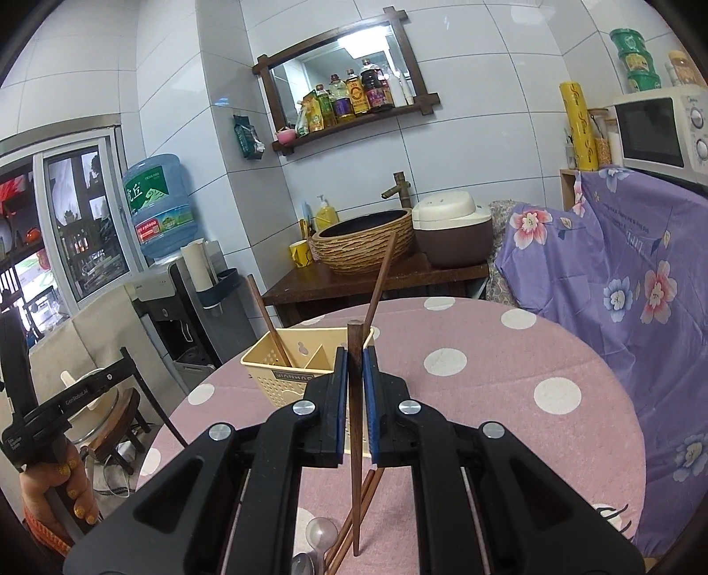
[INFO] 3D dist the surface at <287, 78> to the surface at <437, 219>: 41.7 inches
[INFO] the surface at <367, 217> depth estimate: 44.9 inches
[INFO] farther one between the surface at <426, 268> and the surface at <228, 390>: the surface at <426, 268>
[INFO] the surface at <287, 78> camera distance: 40.3 inches
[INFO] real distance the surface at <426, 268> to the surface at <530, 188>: 27.2 inches
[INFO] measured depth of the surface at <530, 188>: 37.9 inches
